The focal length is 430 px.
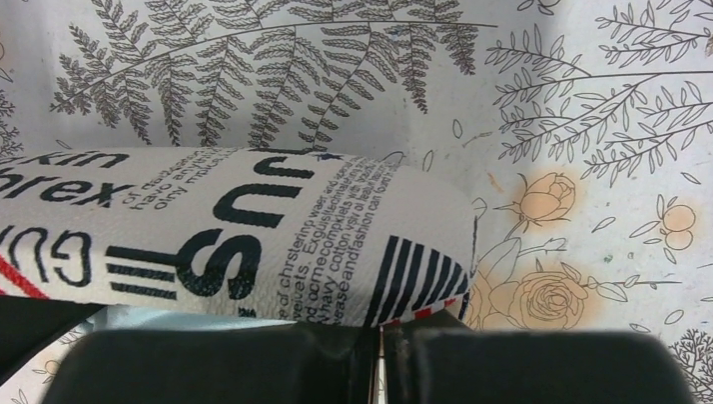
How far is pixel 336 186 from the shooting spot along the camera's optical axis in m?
0.111

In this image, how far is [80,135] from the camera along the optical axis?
0.561 feet

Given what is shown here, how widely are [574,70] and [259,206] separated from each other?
0.106 meters

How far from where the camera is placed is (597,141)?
137 mm

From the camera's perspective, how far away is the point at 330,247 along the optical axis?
0.091m

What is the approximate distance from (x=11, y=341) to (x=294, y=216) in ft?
0.391

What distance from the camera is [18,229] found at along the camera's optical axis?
94 millimetres

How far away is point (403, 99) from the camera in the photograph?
0.145 metres

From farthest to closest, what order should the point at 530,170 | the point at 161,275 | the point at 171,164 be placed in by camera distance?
the point at 530,170 → the point at 171,164 → the point at 161,275

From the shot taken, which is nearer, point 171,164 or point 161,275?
point 161,275

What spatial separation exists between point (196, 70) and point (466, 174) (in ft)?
0.334

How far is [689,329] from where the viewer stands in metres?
0.147

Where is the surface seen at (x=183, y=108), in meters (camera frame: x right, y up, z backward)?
(-0.062, 0.034, -0.160)

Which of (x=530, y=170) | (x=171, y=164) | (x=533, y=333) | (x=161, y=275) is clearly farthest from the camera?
(x=530, y=170)

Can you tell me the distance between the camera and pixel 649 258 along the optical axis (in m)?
0.143

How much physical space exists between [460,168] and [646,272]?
76 millimetres

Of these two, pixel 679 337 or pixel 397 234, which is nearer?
pixel 397 234

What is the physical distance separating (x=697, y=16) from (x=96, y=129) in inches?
8.19

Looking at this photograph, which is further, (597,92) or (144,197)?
(597,92)

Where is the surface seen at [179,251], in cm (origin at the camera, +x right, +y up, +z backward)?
(-3.5, -1.0, -8.9)

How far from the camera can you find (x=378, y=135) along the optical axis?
0.491 ft

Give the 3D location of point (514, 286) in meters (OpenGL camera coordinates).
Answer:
(0.058, -0.031, -0.155)

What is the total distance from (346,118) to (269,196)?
55 millimetres
